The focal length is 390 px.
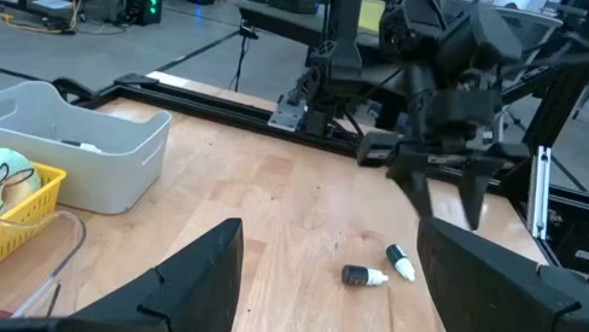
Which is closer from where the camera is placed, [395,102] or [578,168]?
[395,102]

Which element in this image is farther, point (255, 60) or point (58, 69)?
point (255, 60)

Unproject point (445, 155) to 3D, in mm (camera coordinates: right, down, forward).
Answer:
(166, -12, 428)

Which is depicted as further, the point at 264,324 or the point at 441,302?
the point at 264,324

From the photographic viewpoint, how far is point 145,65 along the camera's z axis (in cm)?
333.6

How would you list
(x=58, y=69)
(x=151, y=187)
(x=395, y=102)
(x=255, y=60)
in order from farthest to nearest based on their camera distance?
(x=255, y=60), (x=58, y=69), (x=395, y=102), (x=151, y=187)

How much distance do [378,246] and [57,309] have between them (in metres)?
0.343

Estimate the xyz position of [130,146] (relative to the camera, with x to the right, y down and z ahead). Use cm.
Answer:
(-21.7, -2.6, 51.6)

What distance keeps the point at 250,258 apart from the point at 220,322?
1.124 ft

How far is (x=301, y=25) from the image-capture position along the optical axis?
3.448 ft

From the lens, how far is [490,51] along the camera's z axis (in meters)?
0.372

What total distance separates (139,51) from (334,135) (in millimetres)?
3481

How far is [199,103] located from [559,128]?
24.00 inches

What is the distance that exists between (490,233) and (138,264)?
1.564ft

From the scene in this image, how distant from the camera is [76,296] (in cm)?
33.5

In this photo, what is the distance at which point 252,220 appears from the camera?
1.573ft

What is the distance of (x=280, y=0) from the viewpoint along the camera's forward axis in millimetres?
1119

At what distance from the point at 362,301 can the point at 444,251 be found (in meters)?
0.334

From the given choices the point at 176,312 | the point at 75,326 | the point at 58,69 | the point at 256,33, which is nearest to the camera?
the point at 75,326

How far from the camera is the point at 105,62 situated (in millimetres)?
3229

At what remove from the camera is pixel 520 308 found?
0.214 feet

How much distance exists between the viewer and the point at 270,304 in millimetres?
372

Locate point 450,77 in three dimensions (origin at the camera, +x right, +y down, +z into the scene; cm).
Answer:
(17.1, -9.7, 42.6)
